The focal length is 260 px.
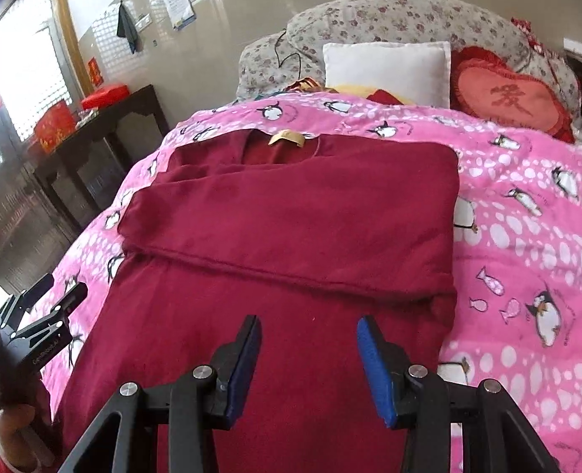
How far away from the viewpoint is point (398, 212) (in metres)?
0.179

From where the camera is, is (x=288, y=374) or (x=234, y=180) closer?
(x=288, y=374)

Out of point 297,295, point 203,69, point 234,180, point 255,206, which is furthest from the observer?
point 203,69

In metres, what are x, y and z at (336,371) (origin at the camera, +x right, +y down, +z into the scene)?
(0.028, 0.084, 0.144)

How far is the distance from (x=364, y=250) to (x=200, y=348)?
148 mm

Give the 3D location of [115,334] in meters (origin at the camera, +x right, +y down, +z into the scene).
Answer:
(-0.193, 0.101, 0.219)

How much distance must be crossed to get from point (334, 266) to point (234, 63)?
4.610 feet

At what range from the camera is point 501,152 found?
246mm

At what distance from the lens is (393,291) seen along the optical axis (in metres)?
0.151

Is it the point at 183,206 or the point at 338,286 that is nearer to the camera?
the point at 338,286

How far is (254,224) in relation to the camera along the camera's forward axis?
0.796 feet

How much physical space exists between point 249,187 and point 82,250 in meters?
0.327

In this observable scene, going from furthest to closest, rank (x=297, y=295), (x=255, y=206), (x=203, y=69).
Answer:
(x=203, y=69), (x=255, y=206), (x=297, y=295)

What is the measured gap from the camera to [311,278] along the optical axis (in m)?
0.187

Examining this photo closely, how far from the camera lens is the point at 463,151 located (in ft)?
0.881

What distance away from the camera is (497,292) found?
0.442ft

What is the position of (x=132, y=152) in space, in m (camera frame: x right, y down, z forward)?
(-1.458, -0.797, 1.974)

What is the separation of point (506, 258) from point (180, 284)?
0.293 meters

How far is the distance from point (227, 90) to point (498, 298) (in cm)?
154.8

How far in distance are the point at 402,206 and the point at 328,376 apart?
131mm

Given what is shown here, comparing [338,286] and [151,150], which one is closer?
[338,286]

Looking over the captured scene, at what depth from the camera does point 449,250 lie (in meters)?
0.150

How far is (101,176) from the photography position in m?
1.923
